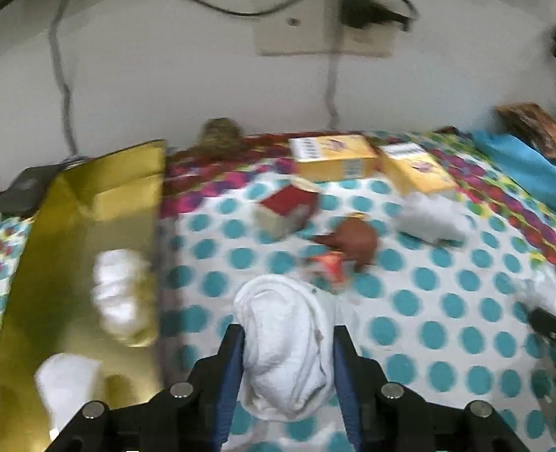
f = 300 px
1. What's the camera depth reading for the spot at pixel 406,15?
About 28.6 cm
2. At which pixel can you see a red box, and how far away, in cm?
287,210, 25.1 cm
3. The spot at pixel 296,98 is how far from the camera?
About 37.9 cm
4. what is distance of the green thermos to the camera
Not in the image
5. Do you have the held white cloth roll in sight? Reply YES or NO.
YES
